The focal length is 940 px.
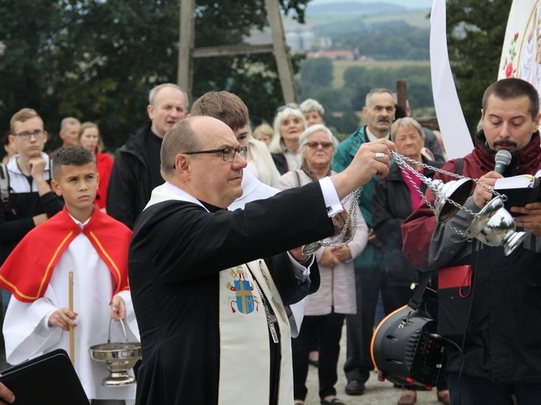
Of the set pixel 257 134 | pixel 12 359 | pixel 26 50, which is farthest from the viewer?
pixel 26 50

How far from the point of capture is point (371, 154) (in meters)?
3.00

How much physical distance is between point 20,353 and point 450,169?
276 cm

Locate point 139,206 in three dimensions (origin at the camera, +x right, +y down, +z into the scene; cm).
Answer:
(-89, 3, 632)

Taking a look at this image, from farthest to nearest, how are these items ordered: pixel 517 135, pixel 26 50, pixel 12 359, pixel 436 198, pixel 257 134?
pixel 26 50 > pixel 257 134 > pixel 12 359 > pixel 517 135 > pixel 436 198

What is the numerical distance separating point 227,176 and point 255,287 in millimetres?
442

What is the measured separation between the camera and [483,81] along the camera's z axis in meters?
12.3

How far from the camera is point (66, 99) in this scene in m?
16.4

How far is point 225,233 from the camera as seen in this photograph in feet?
10.1

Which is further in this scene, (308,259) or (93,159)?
(93,159)

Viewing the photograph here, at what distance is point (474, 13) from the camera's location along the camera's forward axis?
12624 mm

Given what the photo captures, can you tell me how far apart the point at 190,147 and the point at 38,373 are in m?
1.00

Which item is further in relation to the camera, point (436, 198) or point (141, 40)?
point (141, 40)

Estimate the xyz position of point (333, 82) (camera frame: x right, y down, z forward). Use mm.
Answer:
(1730, -3293, 25562)

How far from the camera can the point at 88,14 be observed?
1620 centimetres

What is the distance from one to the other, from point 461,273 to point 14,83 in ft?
45.2

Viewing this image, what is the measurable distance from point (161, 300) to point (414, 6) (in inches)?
2909

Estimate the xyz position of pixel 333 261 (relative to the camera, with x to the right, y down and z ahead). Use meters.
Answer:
(0.48, 0.45, 7.12)

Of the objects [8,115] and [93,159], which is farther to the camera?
[8,115]

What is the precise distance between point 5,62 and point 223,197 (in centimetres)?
1333

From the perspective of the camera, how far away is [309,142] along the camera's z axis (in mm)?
7254

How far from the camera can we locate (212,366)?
3.28m

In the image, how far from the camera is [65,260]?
553 centimetres
